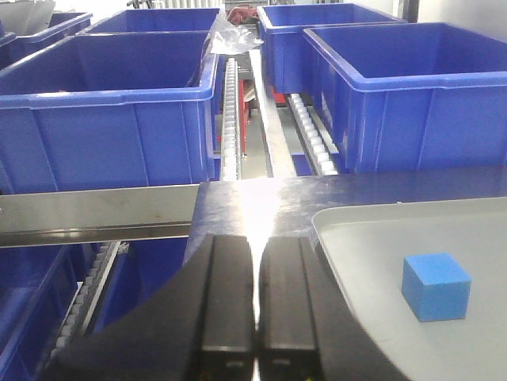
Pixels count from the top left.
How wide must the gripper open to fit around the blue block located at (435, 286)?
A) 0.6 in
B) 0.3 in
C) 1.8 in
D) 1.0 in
C
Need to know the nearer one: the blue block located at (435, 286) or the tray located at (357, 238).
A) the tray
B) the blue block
B
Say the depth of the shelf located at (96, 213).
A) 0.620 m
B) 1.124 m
A
